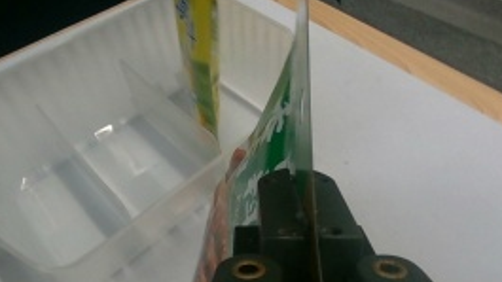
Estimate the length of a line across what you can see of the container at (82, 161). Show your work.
Physical span: about 16.7 cm
Edges: (68, 31), (186, 211)
Apparent span = sqrt((186 - 68)^2 + (211 - 31)^2) = 215 px
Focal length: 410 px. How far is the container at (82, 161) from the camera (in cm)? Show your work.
Depth = focal length * physical span / apparent span = 410 * 16.7 / 215 = 31.8 cm
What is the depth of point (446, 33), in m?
1.517
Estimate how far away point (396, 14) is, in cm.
160.8
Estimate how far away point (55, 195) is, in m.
0.334
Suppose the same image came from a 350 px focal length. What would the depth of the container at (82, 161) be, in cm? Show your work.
Depth = focal length * physical span / apparent span = 350 * 16.7 / 215 = 27.2 cm
